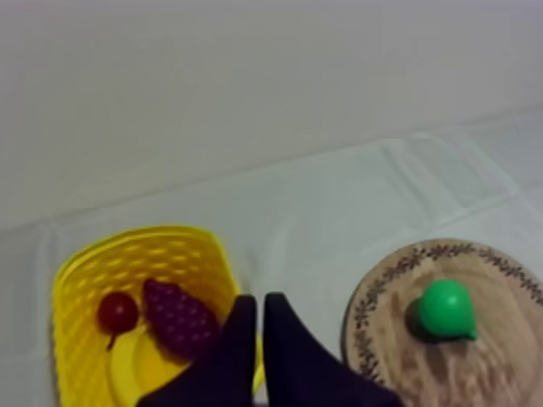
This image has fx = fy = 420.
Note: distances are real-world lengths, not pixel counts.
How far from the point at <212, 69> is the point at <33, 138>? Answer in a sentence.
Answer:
It's about 28.2 centimeters.
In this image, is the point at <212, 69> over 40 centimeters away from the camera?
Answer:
yes
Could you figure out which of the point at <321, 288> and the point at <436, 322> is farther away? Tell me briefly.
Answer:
The point at <321, 288>.
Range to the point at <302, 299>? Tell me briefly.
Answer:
53.8 centimeters.
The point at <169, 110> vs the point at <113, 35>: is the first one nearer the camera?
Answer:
no
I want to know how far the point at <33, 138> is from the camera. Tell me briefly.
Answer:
53.4 centimeters from the camera.
